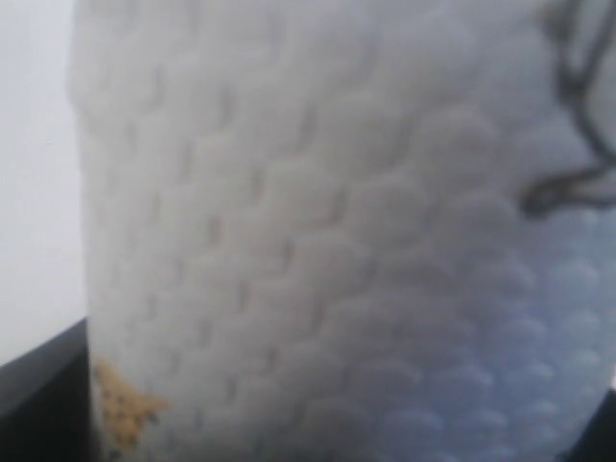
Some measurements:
**Where in the image can you see a paper towel roll?**
column 318, row 220

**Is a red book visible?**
no

**Please estimate how far the point at column 447, row 412 lies from the point at column 465, row 160. Answer in a sentence.**
The real-world distance between the point at column 447, row 412 and the point at column 465, row 160 is approximately 3.3 centimetres.

